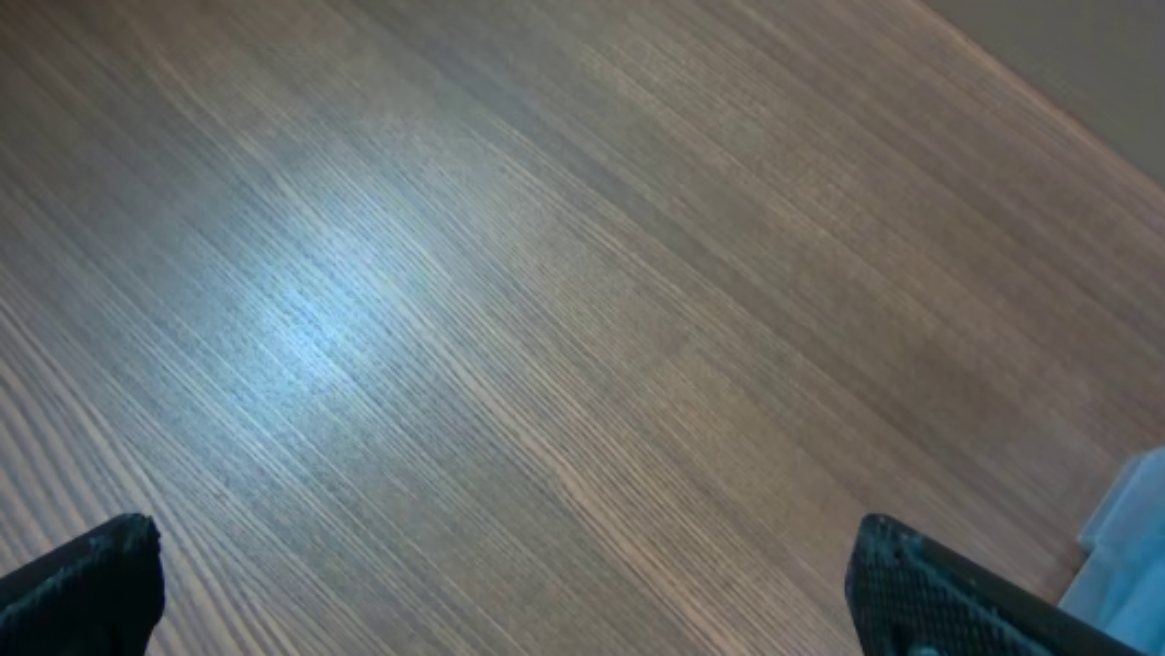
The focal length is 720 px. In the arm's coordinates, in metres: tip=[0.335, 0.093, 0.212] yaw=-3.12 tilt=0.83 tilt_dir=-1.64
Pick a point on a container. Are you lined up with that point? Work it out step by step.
Container: at (1157, 540)
Going straight down, the gripper lands at: (452, 567)
Error right in the picture ≈ 0.304 m
Error up in the picture ≈ 0.012 m
Picture right, in the arm's axes = (cos(yaw), sin(yaw)) = (cos(-3.12), sin(-3.12)) = (-1.000, -0.022)
Picture up, in the arm's axes = (-sin(yaw), cos(yaw)) = (0.022, -1.000)
Move = error right × picture right + error up × picture up = 0.304 × (-1.000, -0.022) + 0.012 × (0.022, -1.000) = (-0.304, -0.019) m
Target = tip + move = (0.335, 0.093) + (-0.304, -0.019) = (0.031, 0.074) m
Distance to move = √((-0.304)² + (-0.019)²) = 0.305 m
Lined up (within 0.02 m)? 0.305 ≥ 0.02, so no
